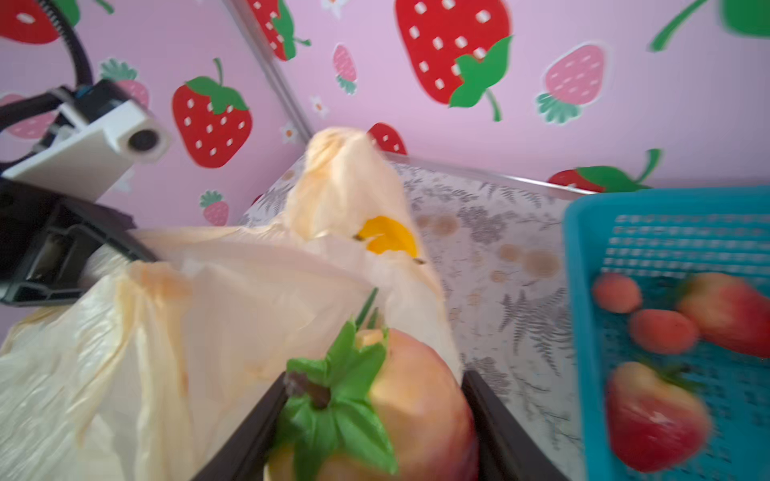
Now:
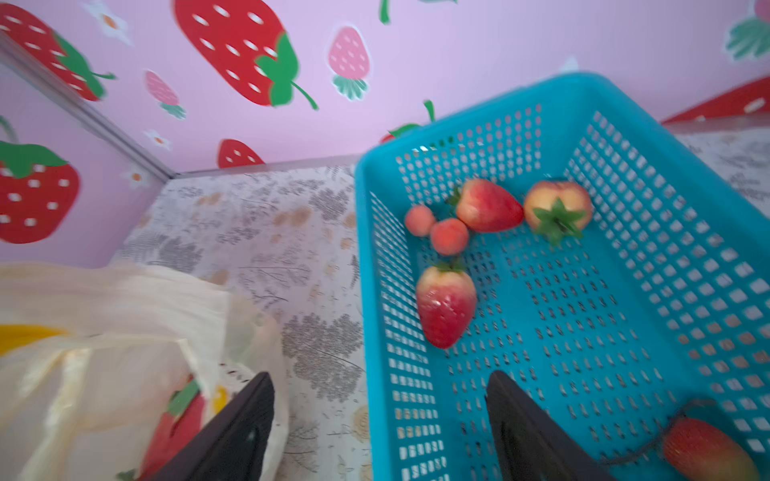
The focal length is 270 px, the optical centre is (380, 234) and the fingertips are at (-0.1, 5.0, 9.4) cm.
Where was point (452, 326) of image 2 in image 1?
[665, 454]
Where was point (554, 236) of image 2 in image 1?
out of view
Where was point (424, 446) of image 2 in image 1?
out of view
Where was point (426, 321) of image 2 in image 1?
[621, 428]
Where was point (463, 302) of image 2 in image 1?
[694, 434]
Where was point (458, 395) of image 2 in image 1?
out of view
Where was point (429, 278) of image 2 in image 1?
[642, 380]
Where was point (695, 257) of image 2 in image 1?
out of view
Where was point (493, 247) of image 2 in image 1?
[724, 367]
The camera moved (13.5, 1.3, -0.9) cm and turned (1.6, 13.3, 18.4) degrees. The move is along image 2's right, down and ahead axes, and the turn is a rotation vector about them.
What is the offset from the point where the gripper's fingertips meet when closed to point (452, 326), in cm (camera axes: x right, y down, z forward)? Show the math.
Same point in image 1: (665, 454)
Lens distortion: small
With the camera's turn undone = (665, 454) rotated by (-1.6, -13.3, -18.4) degrees = (603, 347)
Disparity in x = 603 - 452 = 151 px
Pixels from centre = 603 - 380 = 223 px
Depth = (focal length * move right - pixels from centre * move ahead) / disparity = (270 * 13.5 - 223 * (-0.9)) / 151 = (3645 - (-200.7)) / 151 = 3845.7 / 151 = 25.5 cm
Right of the camera: about 6.8 cm
Down from the camera: about 8.1 cm
Offset = (right, down, depth) - fingertips = (6.8, 8.1, 25.5) - (-0.1, 5.0, 9.4) = (6.9, 3.1, 16.1) cm
If I closed now, would that point be between the fingertips? no
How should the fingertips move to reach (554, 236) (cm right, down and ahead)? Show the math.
Same point in image 1: out of view, so can't triangulate
Depth: about 27.3 cm
Right of the camera = (x - centre x) * depth / focal length = (554 - 380) * 27.3 / 270 = 17.6 cm
Down from the camera = (y - centre y) * depth / focal length = (236 - 234) * 27.3 / 270 = 0.2 cm
Offset = (right, down, depth) - fingertips = (17.6, 0.2, 27.3) - (-0.1, 5.0, 9.4) = (17.7, -4.8, 17.9) cm
If I closed now, would that point be between the fingertips? no
